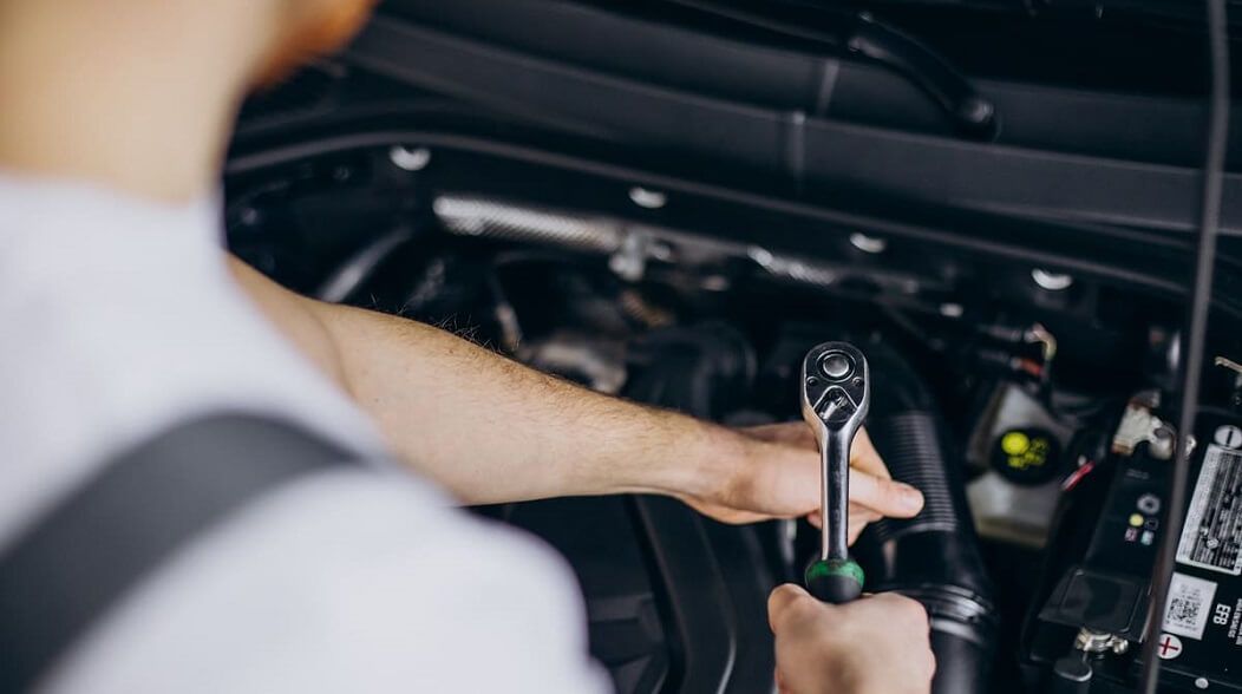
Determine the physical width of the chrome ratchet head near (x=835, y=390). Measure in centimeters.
Somewhere near 4.0 cm.

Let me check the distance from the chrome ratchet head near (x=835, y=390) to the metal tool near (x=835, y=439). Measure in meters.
About 0.031 m.

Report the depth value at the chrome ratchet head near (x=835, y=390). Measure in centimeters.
The depth is 109.1 cm.

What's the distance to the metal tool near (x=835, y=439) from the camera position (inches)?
About 42.6 in from the camera.

